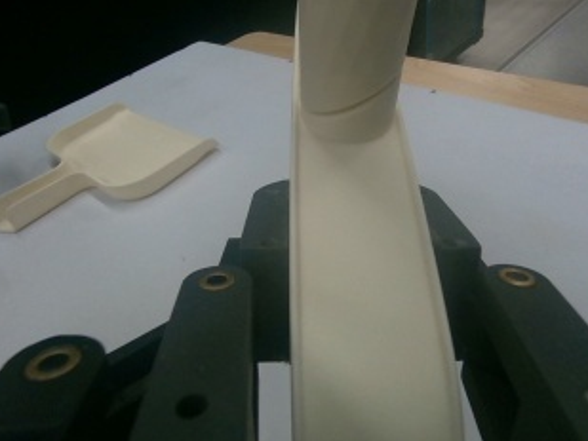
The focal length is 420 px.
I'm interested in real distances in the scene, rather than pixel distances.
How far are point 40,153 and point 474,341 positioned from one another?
50.3 centimetres

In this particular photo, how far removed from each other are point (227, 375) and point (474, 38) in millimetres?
2171

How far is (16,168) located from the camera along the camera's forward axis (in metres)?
0.45

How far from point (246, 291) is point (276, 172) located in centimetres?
28.6

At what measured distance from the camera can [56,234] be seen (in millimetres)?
345

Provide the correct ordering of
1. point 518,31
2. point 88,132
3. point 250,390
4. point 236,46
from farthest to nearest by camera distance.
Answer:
point 518,31 > point 236,46 > point 88,132 > point 250,390

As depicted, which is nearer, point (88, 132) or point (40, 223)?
point (40, 223)

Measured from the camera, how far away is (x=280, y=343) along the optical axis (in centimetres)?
7.8

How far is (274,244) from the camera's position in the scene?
0.08 m

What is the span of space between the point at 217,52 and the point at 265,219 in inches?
22.26

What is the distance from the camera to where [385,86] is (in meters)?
0.09

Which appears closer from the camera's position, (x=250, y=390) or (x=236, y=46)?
(x=250, y=390)

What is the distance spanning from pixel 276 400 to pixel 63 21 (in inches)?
33.85

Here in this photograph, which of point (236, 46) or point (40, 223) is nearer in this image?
point (40, 223)

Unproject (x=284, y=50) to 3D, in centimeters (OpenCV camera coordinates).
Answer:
(-1.3, -24.3, 58.9)

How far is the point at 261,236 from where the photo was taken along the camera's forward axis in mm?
84

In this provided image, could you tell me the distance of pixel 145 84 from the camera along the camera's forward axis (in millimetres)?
551

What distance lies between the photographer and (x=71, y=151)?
43.9 cm

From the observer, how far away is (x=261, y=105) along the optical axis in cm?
44.7

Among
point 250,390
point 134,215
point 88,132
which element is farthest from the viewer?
point 88,132

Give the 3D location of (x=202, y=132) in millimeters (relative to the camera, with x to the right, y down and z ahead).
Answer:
(-92, -90, 426)

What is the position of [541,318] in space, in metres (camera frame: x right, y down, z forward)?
(0.038, 0.015, 0.061)

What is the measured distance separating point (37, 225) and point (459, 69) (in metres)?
0.46
